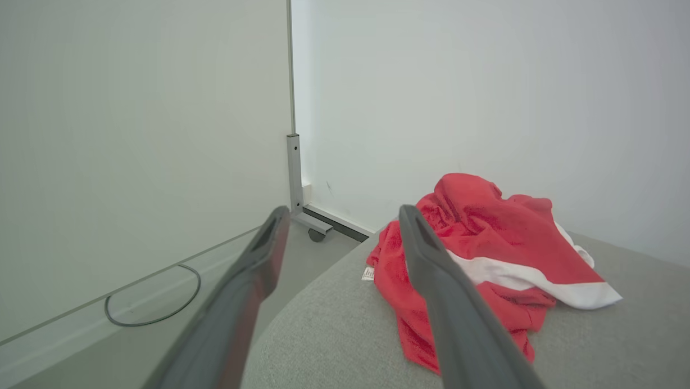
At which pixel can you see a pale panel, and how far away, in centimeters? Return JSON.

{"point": [122, 133], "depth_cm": 57.6}

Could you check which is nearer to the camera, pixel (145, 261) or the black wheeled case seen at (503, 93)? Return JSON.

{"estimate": null}

